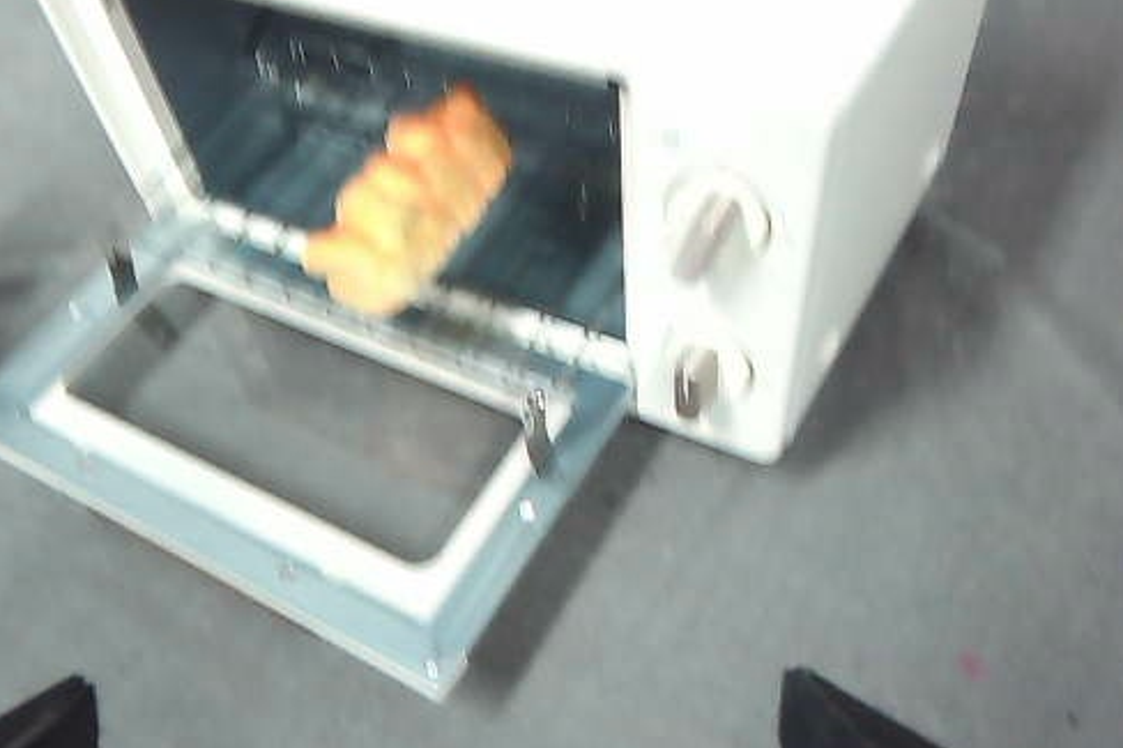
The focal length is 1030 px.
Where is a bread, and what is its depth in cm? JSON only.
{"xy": [408, 194], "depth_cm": 42.6}
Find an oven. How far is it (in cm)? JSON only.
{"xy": [788, 47], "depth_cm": 31.5}
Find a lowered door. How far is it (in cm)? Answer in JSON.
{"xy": [261, 555], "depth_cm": 44.9}
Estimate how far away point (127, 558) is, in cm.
50.3
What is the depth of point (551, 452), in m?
0.45
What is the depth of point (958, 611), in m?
0.42
